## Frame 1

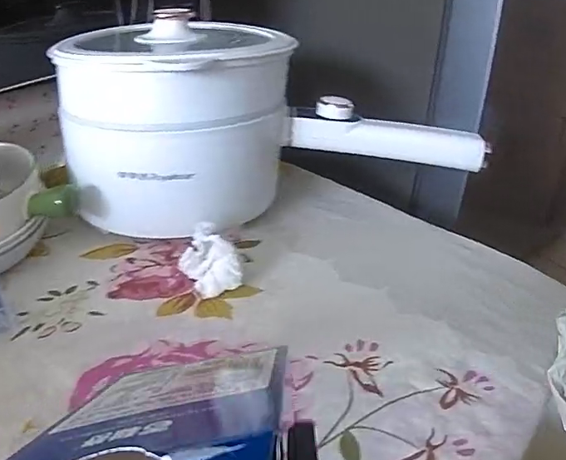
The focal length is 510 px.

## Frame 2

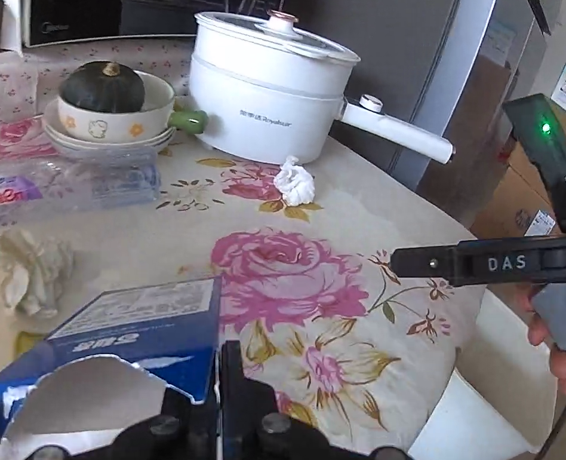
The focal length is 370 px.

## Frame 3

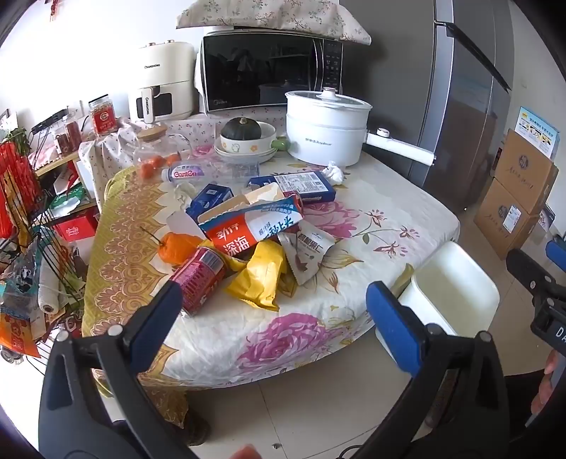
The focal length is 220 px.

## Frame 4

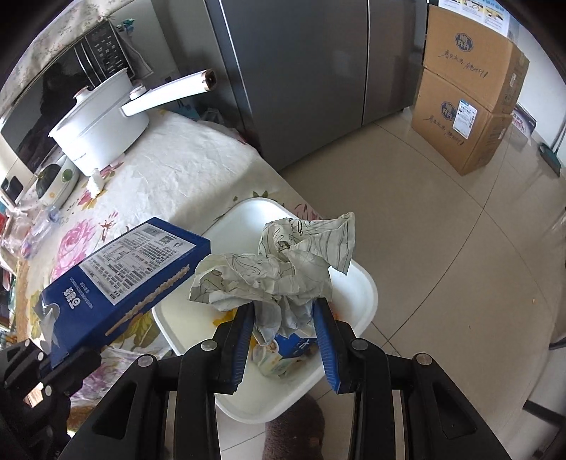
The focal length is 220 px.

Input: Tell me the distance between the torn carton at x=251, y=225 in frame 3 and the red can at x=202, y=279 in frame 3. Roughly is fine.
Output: 10 cm
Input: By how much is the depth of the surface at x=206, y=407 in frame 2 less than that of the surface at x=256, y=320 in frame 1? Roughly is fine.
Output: 29 cm
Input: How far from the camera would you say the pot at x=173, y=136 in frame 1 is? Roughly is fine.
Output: 40 cm
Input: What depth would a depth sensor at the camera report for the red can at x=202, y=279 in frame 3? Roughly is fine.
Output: 24 cm
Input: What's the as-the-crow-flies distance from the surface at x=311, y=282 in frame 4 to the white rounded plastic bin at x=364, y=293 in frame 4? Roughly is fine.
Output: 15 cm
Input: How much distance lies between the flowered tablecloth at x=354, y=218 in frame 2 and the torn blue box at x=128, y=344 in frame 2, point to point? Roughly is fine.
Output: 38 cm
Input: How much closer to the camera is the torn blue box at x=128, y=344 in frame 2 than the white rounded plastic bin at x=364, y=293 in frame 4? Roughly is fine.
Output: 11 cm
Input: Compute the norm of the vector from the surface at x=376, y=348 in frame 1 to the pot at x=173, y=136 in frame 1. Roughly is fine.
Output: 23 cm
